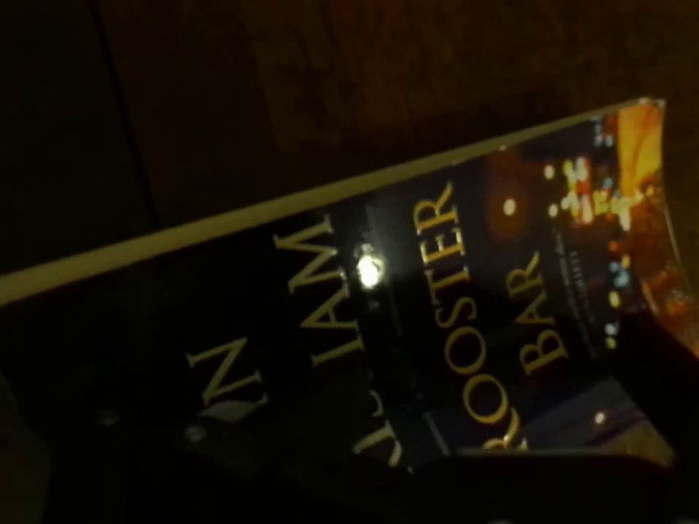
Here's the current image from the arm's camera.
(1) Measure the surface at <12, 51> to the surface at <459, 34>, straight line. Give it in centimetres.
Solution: 13.4 cm
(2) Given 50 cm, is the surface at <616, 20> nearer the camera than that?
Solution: Yes
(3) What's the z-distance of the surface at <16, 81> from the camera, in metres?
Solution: 0.144 m
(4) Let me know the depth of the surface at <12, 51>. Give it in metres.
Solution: 0.144 m
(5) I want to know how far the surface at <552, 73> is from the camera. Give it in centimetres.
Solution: 19.6 cm
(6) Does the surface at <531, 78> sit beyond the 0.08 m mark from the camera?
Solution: Yes
